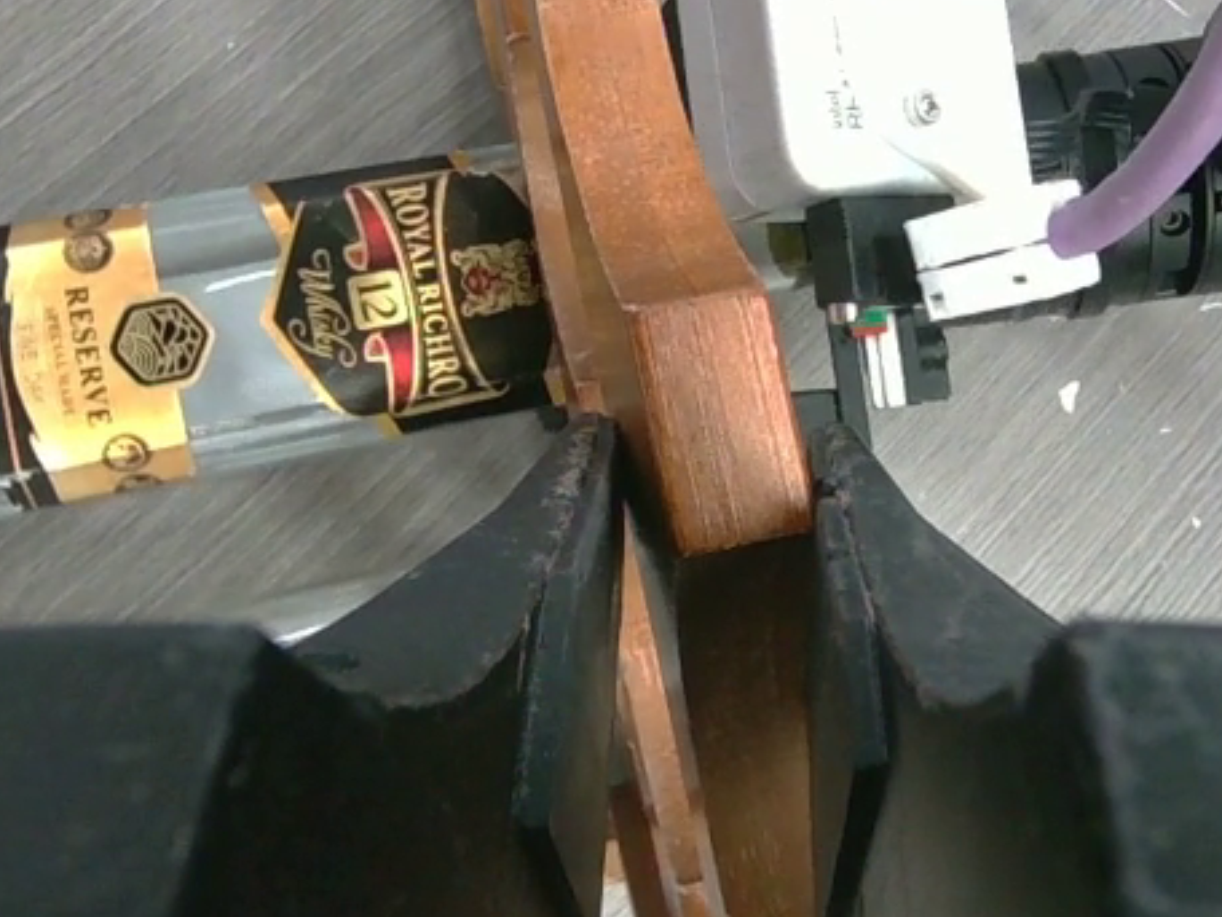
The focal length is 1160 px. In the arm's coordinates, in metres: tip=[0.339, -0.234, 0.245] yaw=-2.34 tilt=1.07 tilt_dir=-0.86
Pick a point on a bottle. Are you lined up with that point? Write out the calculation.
Bottle: pixel (68, 360)
Spot straight below the gripper: (706, 440)
Error right in the image ≈ -0.128 m
Error up in the image ≈ 0.026 m
Image right, in the arm's axes = (cos(yaw), sin(yaw)) = (cos(-2.34), sin(-2.34)) = (-0.696, -0.718)
Image up, in the arm's axes = (-sin(yaw), cos(yaw)) = (0.718, -0.696)
Move = error right × image right + error up × image up = -0.128 × (-0.696, -0.718) + 0.026 × (0.718, -0.696) = (0.108, 0.074) m
Goal = tip + move = (0.339, -0.234) + (0.108, 0.074) = (0.447, -0.160) m
Length of the move = √(0.108² + 0.074²) = 0.131 m
Lined up (within 0.02 m)? 0.131 ≥ 0.02, so no
